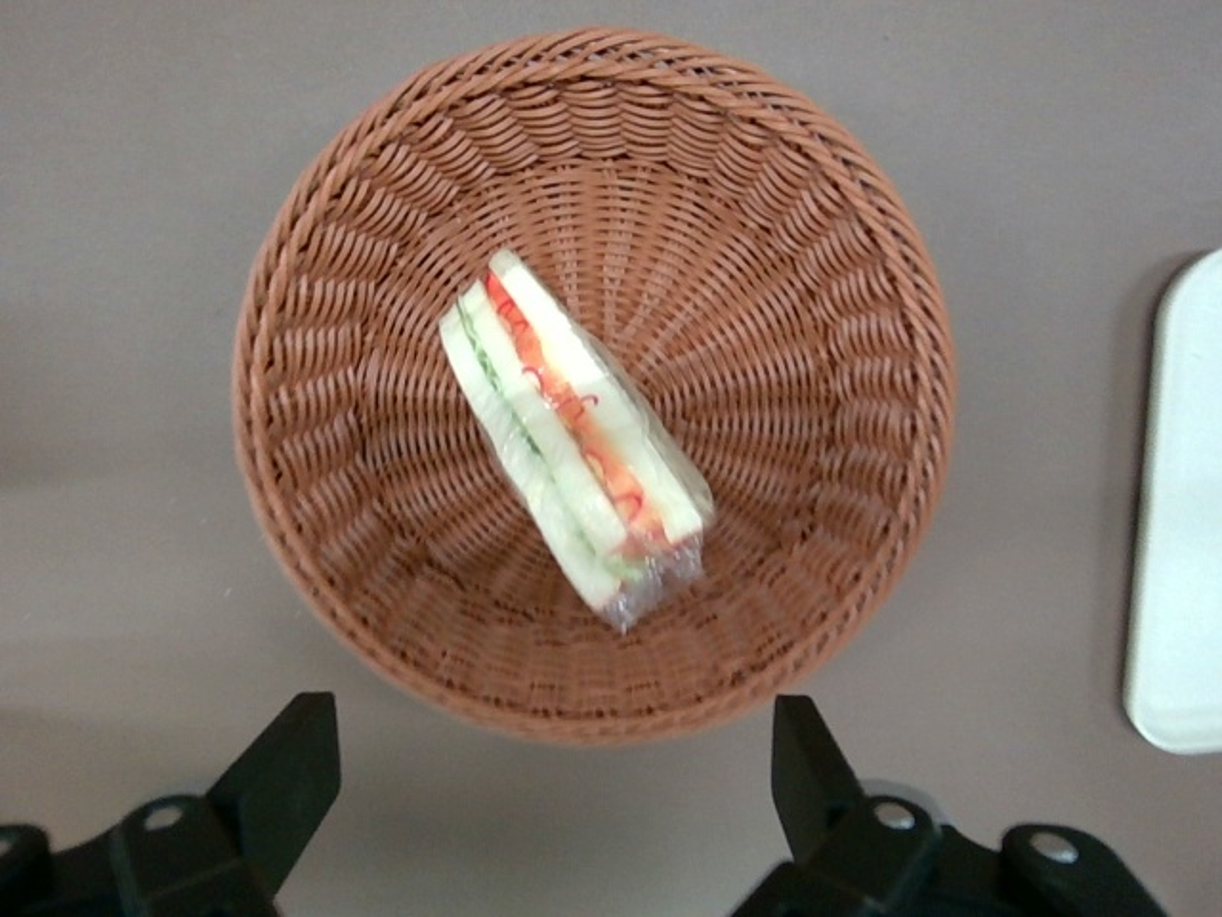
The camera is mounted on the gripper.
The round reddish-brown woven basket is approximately 28.8 centimeters in width.
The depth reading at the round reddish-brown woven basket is 29.3 centimeters.
